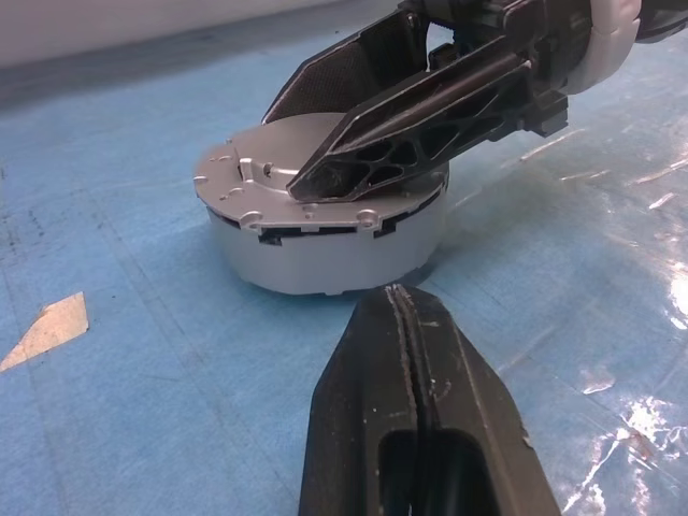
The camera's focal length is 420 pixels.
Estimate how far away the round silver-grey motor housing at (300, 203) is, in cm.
13.9
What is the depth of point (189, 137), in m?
0.285
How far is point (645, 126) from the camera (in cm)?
26.3
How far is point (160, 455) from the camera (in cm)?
11.4
